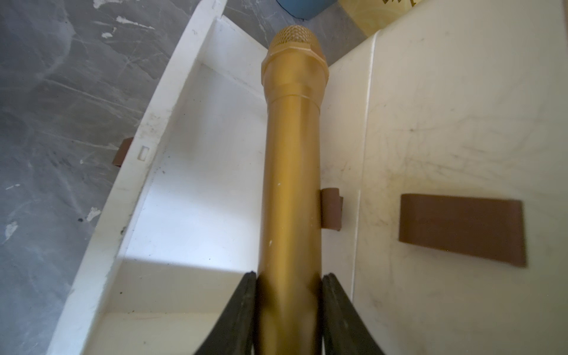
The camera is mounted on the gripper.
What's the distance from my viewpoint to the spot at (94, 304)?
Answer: The spot at (94, 304) sits about 4.3 in away.
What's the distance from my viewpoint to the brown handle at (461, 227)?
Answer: The brown handle at (461, 227) sits about 2.9 in away.
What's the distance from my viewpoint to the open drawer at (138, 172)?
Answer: The open drawer at (138, 172) sits about 4.8 in away.
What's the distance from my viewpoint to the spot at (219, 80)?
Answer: The spot at (219, 80) sits about 9.2 in away.
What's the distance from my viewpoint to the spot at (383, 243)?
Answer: The spot at (383, 243) sits about 3.8 in away.
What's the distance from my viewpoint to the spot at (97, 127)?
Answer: The spot at (97, 127) sits about 6.7 in away.
